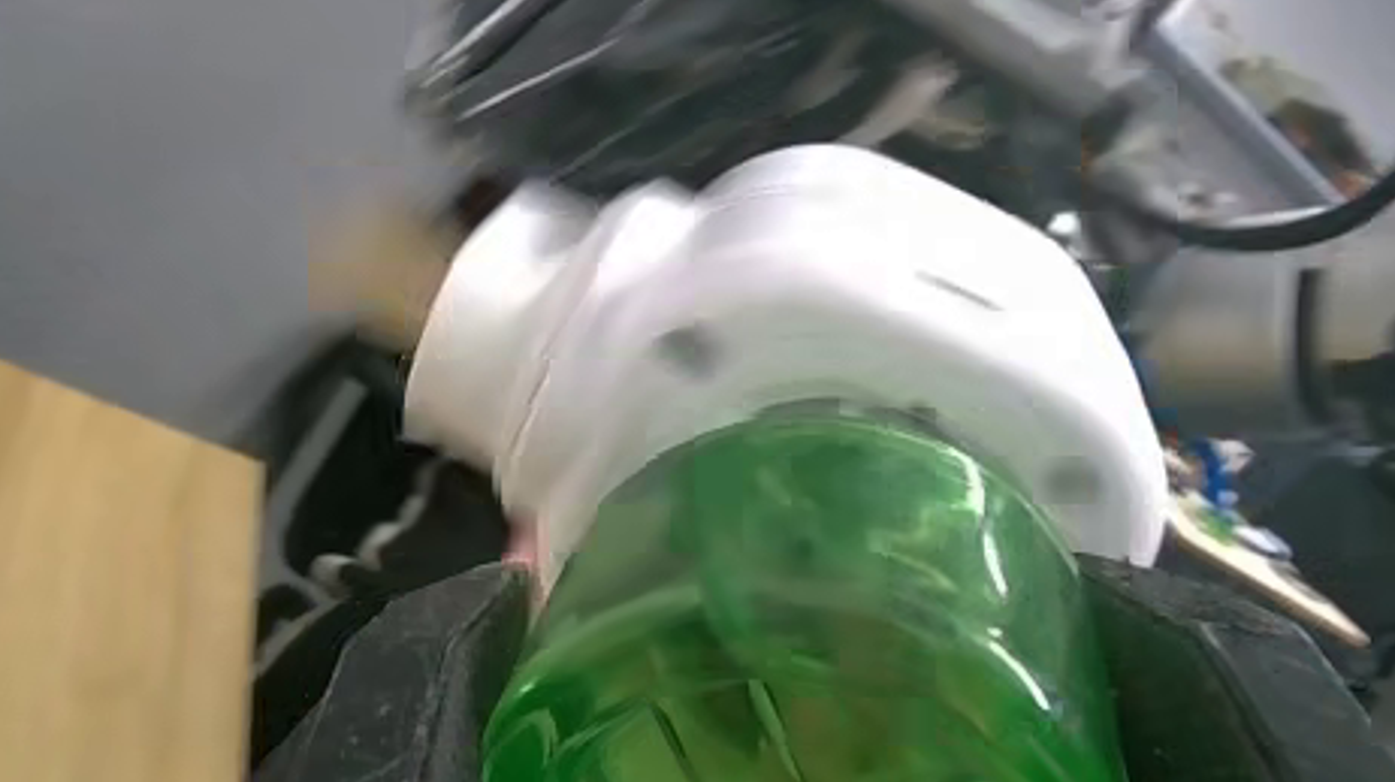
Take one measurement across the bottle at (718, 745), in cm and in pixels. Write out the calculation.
Physical span ≈ 4.2 cm
Edge pixels: (487, 745), (1118, 745)
Apparent span = 1118 − 487 = 631 px
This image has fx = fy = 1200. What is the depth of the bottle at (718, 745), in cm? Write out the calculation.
Depth = focal length × physical span ÷ apparent span = 1200 × 4.2 ÷ 631 = 8.0 cm
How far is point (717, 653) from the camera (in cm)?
7.6
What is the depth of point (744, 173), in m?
0.124
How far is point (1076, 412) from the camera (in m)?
0.101
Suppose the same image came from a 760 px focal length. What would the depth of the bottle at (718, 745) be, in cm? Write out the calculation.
Depth = focal length × physical span ÷ apparent span = 760 × 4.2 ÷ 631 = 5.1 cm
